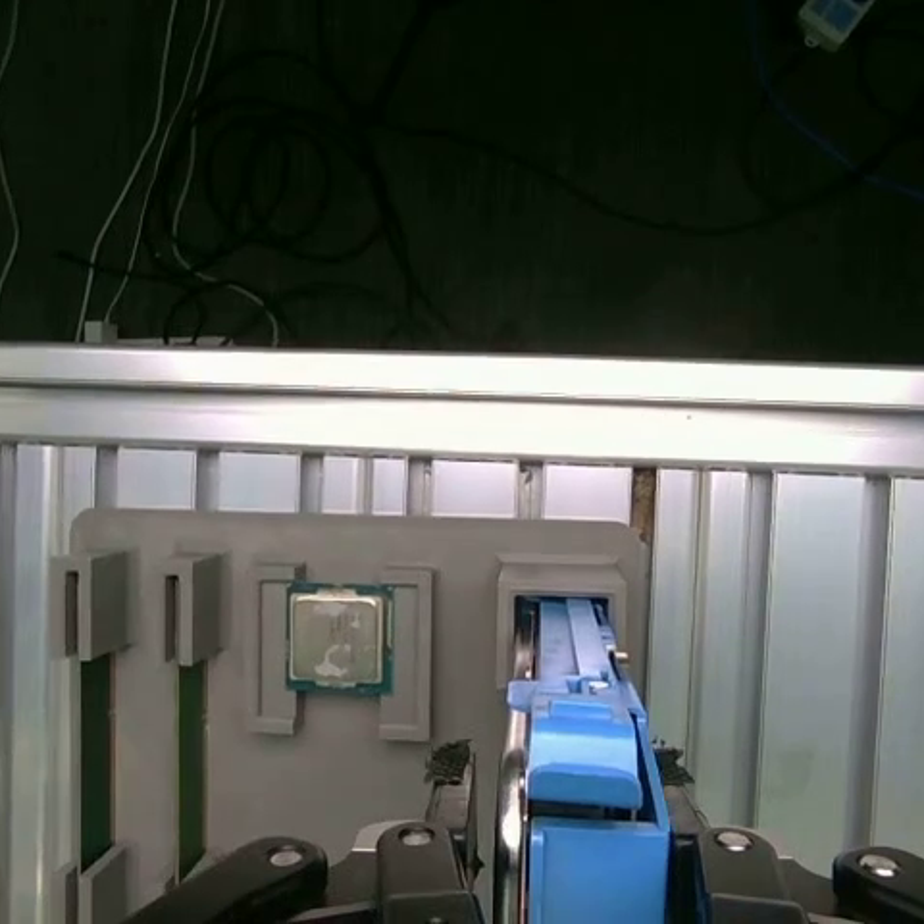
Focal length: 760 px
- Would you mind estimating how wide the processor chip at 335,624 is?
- Around 1.3 inches across.
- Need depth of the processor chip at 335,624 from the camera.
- It's about 10.1 inches away.
